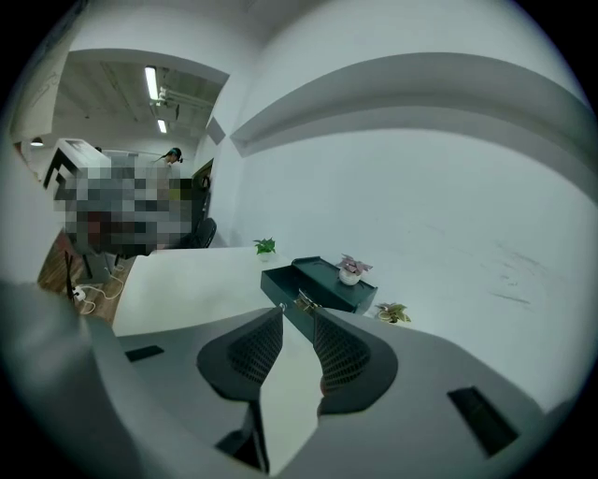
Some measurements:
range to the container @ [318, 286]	38.3 centimetres
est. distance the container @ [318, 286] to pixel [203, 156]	352.6 centimetres
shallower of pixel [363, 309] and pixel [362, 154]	pixel [363, 309]
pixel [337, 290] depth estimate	35.5 centimetres
